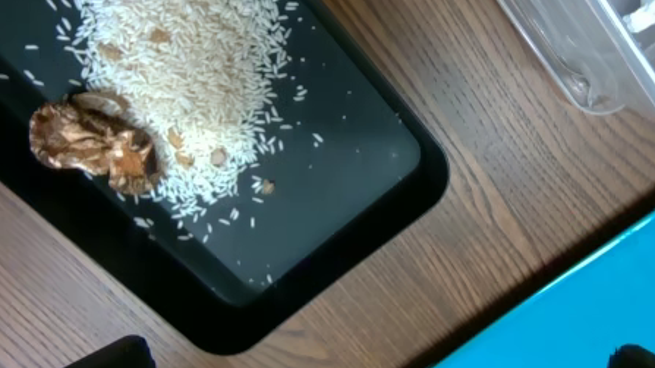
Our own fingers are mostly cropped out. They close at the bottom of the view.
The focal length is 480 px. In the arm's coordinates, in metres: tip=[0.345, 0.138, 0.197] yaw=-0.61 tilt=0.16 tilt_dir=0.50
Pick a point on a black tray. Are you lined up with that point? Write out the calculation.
Black tray: at (359, 185)
Going straight down, the gripper lands at: (358, 147)
Error right in the image ~ 0.001 m
Error up in the image ~ -0.024 m
Image right, in the arm's axes = (cos(yaw), sin(yaw)) = (cos(-0.61), sin(-0.61)) = (0.820, -0.573)
Image up, in the arm's axes = (-sin(yaw), cos(yaw)) = (0.573, 0.820)
Move = error right * image right + error up * image up = 0.001 * (0.820, -0.573) + (-0.024) * (0.573, 0.820) = (-0.013, -0.020) m
Goal = tip + move = (0.345, 0.138) + (-0.013, -0.020) = (0.332, 0.118) m
Length of the move = sqrt((-0.013)**2 + (-0.020)**2) = 0.024 m
Lined up (within 0.02 m)? 0.024 >= 0.02, so no
